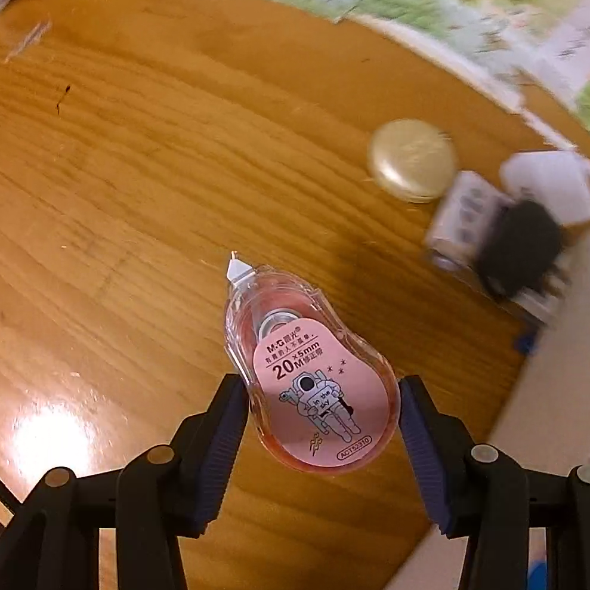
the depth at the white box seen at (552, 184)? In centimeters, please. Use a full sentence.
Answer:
Along the camera's viewing axis, the white box seen at (552, 184) is 20.4 cm out.
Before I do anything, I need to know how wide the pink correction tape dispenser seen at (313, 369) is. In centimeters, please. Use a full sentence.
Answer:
The width across the pink correction tape dispenser seen at (313, 369) works out to 3.8 cm.
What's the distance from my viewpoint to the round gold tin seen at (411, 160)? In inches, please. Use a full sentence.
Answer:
From the viewpoint of this photo, the round gold tin seen at (411, 160) is 8.2 in away.
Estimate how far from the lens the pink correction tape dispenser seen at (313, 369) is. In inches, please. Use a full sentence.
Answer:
The distance from the camera to the pink correction tape dispenser seen at (313, 369) is 4.2 in.
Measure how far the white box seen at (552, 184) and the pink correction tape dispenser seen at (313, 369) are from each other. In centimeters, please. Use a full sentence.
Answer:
From the white box seen at (552, 184) to the pink correction tape dispenser seen at (313, 369) it is 20.8 cm.
